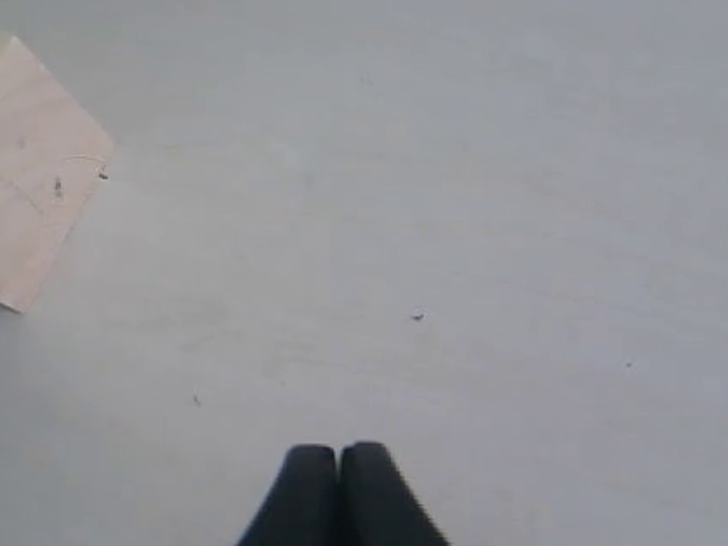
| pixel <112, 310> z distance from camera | 33 cm |
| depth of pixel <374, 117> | 34 cm |
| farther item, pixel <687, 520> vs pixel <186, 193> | pixel <186, 193> |
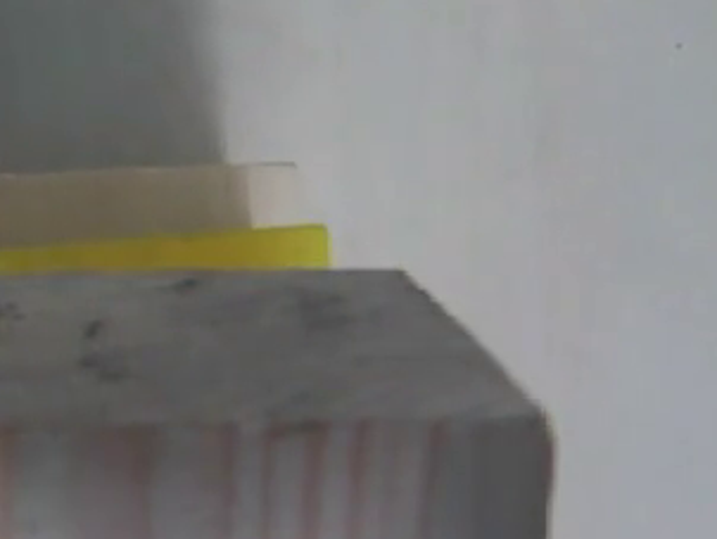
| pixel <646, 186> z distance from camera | 33 cm |
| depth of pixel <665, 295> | 33 cm |
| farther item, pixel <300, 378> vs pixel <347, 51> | pixel <347, 51> |
